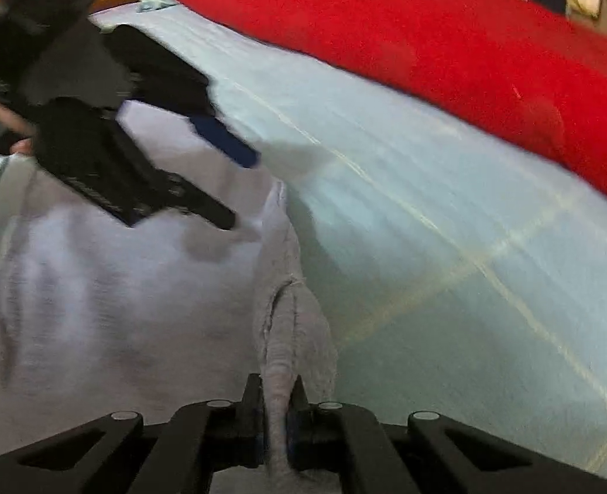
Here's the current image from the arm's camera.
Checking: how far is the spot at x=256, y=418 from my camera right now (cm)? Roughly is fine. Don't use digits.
ten centimetres

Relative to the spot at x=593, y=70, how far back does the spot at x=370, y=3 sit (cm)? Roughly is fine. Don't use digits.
nineteen centimetres

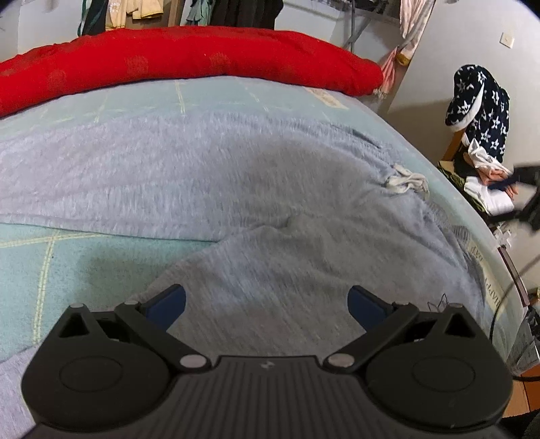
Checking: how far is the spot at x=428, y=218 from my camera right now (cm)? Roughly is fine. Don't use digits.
twenty-nine centimetres

